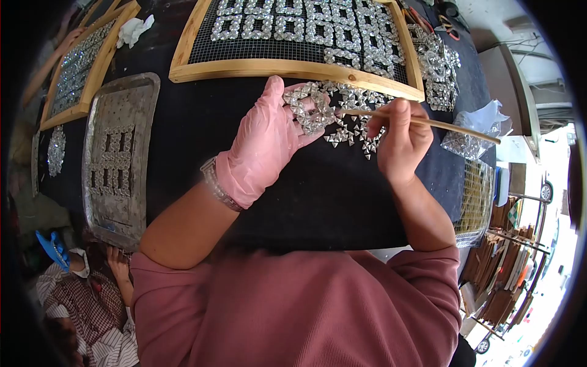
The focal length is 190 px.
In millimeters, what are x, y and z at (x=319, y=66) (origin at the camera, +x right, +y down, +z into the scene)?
(35, -174, 229)

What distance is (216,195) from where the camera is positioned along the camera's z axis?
0.591 feet

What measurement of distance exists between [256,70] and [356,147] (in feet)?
0.61

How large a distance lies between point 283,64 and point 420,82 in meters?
0.25

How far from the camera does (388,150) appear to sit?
0.19 metres

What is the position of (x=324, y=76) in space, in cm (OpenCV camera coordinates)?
(4.3, -16.7, 24.5)

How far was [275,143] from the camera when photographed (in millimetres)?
188

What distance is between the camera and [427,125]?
156mm

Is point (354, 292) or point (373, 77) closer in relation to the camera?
point (354, 292)

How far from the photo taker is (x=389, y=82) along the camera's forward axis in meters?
0.24

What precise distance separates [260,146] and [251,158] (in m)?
0.01

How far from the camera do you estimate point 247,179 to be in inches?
7.15

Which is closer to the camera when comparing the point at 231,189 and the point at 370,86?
the point at 231,189

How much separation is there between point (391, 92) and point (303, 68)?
6.01 inches

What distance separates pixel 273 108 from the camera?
0.17 meters

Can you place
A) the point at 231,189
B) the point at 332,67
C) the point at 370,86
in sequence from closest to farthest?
the point at 231,189 → the point at 332,67 → the point at 370,86

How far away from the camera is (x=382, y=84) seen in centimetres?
24.5

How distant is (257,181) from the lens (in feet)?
0.64

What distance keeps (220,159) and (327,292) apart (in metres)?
0.19

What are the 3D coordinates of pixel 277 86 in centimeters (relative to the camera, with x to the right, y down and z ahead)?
(-1.8, -10.2, 17.2)

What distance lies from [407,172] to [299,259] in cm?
18.6

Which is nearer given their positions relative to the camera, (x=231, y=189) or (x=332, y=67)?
(x=231, y=189)

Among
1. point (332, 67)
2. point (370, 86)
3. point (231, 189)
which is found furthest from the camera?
point (370, 86)
